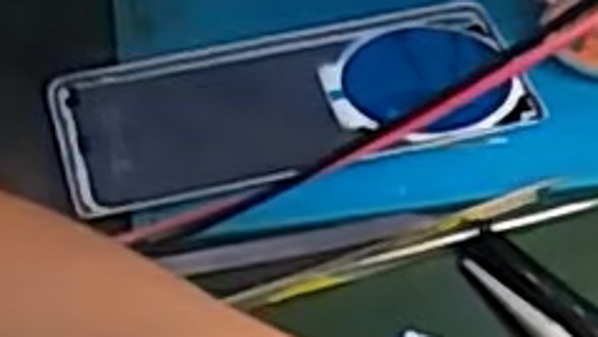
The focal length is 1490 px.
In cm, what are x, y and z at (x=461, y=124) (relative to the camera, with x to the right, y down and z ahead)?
(5.6, -1.5, 51.0)

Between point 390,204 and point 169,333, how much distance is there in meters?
0.149

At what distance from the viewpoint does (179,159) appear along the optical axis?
0.505 metres

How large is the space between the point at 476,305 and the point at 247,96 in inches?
5.02

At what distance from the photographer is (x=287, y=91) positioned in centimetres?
53.4

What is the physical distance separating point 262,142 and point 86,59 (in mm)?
80

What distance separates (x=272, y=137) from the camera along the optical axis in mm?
513

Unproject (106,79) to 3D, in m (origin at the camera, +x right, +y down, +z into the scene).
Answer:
(-0.067, -0.031, 0.536)

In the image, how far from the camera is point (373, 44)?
21.49 inches

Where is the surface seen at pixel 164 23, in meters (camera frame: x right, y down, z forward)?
(-0.050, -0.054, 0.569)

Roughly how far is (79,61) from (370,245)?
0.457 feet

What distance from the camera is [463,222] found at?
0.474 meters

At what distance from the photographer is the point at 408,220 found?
0.479 meters

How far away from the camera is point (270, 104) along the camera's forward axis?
52.9 cm

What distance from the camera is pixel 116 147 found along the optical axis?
20.26 inches

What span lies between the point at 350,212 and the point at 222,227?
0.042m

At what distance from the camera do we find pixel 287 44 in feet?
1.791
